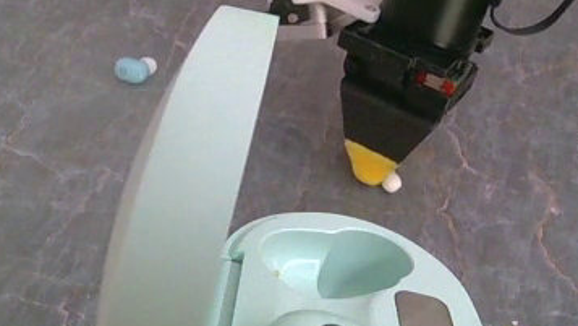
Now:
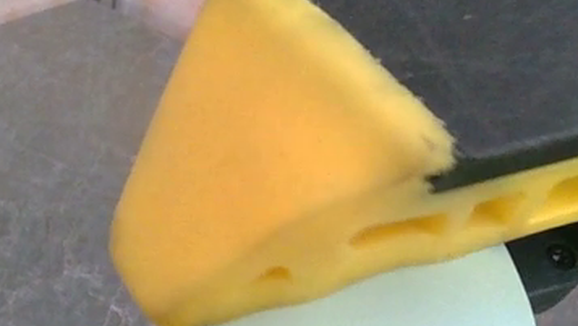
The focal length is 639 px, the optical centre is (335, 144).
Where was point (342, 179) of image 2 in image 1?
out of view
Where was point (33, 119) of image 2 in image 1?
out of view
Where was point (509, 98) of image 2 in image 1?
out of view
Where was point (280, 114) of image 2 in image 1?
out of view
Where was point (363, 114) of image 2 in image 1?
out of view
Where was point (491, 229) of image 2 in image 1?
out of view
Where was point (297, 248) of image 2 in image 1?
out of view
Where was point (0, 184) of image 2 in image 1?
out of view
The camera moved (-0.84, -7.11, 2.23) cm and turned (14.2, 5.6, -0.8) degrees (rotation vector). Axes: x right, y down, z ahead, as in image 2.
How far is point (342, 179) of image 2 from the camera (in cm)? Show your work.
In image 1: out of view, so can't triangulate
Depth by eye ≈ 6.1 cm
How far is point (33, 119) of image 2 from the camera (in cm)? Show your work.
In image 1: out of view, so can't triangulate
Depth by eye ≈ 56.6 cm
